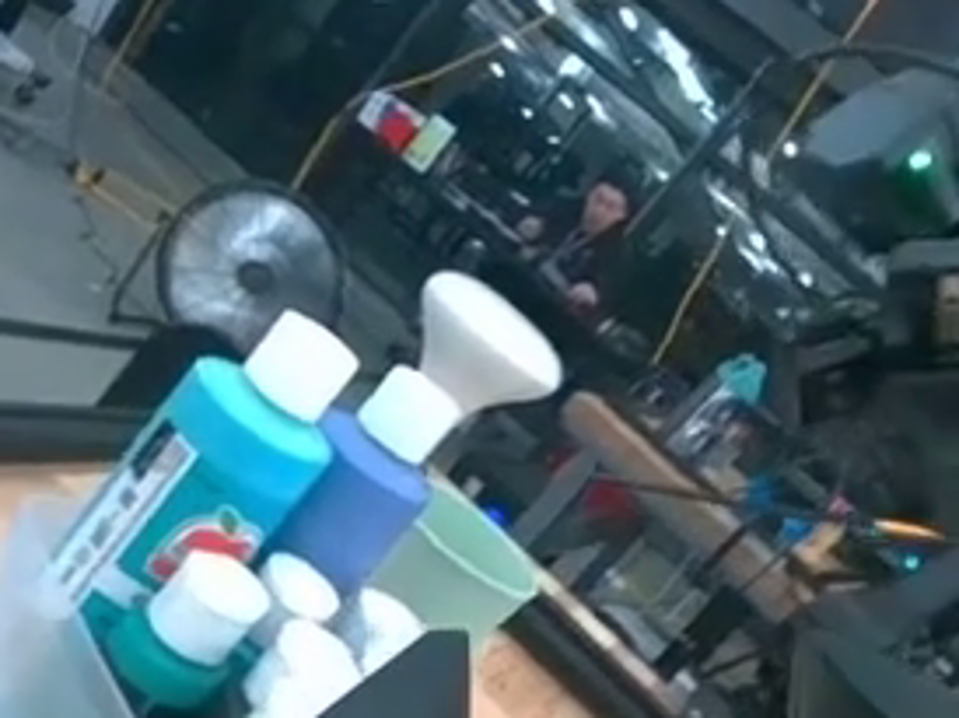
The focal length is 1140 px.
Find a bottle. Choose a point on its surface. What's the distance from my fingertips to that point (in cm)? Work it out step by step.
Where the fingertips would meet: pixel (651, 678), depth ≈ 11.0 cm
Bottle: pixel (225, 464), depth ≈ 32.4 cm
Ahead = object depth - fingertip depth = 32.4 - 11.0 = 21.4 cm
Right of the fingertips ≈ -10.2 cm
Down from the fingertips ≈ -2.4 cm
Total distance = √(ahead² + right² + down²) = √(21.4² + (-10.2)² + (-2.4)²) = 23.8 cm
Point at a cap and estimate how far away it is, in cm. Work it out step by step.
Pixel: (302, 366)
Opposite edges: (262, 337), (337, 395)
Apparent span = √((337 - 262)² + (395 - 337)²) = 95 px
True span ≈ 2.7 cm
Depth = focal length × true span / apparent span = 1140 × 2.7 / 95 = 32.4 cm
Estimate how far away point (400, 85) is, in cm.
451.6
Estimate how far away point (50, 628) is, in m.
0.32
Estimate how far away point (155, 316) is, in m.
3.46
